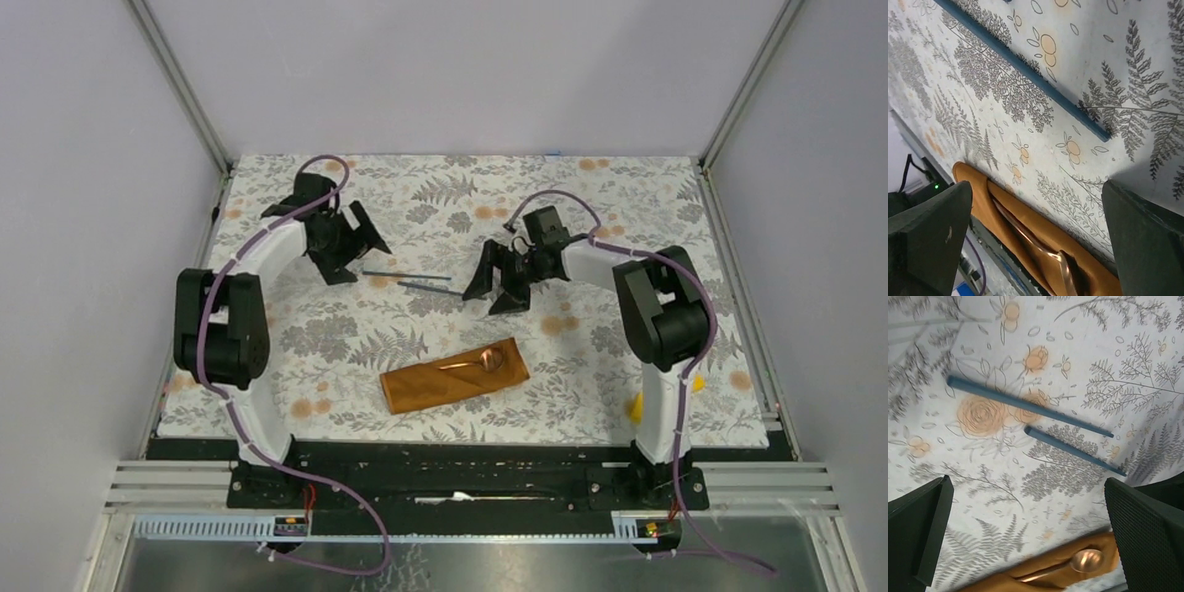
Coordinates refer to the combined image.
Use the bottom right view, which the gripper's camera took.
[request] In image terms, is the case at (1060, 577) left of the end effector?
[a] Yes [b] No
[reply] b
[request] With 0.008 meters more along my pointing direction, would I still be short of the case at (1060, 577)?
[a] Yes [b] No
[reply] a
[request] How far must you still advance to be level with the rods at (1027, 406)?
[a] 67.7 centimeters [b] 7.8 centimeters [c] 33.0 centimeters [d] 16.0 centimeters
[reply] b
